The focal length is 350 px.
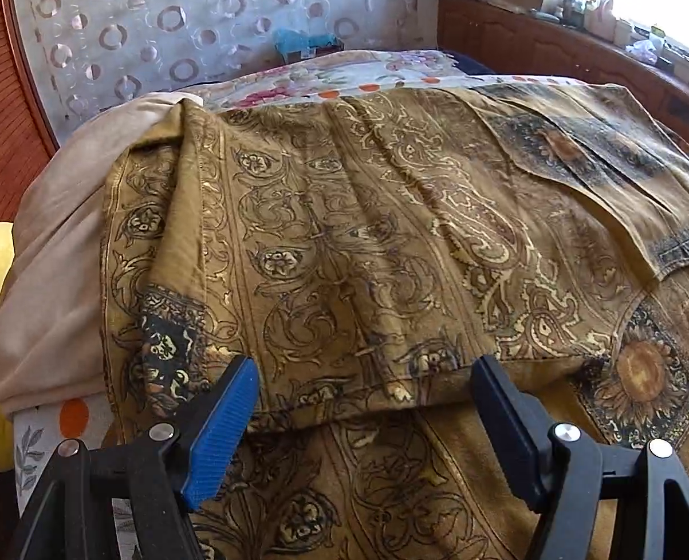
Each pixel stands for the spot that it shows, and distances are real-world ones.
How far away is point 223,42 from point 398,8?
3.378 ft

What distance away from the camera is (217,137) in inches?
7.43

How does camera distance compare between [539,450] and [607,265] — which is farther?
[607,265]

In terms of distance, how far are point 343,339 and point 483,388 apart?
0.172 ft

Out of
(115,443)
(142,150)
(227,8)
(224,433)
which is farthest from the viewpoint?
(227,8)

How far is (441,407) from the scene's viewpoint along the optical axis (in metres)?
0.11

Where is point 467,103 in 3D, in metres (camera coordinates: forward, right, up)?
(0.241, 0.095, 0.139)

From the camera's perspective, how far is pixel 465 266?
14.1 centimetres

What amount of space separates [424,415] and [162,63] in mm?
2007

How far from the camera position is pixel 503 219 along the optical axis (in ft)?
0.53

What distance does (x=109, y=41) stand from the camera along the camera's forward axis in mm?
1178

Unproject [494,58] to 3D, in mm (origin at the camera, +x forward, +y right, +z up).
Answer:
(1504, 798, 1203)

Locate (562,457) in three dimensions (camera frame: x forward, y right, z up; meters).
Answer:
(0.062, 0.049, -0.041)

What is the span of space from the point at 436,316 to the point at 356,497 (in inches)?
2.79

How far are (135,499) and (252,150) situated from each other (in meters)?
0.19

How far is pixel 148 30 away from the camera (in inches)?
48.75

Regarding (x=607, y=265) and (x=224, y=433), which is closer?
(x=224, y=433)

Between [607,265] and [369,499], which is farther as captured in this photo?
[607,265]

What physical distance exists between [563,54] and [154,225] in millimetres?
1751

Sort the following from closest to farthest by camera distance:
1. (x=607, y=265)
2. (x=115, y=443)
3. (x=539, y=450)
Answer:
1. (x=539, y=450)
2. (x=115, y=443)
3. (x=607, y=265)

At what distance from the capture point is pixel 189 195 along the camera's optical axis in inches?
6.05

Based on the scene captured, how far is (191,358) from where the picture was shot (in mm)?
115

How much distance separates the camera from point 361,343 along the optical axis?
0.12m
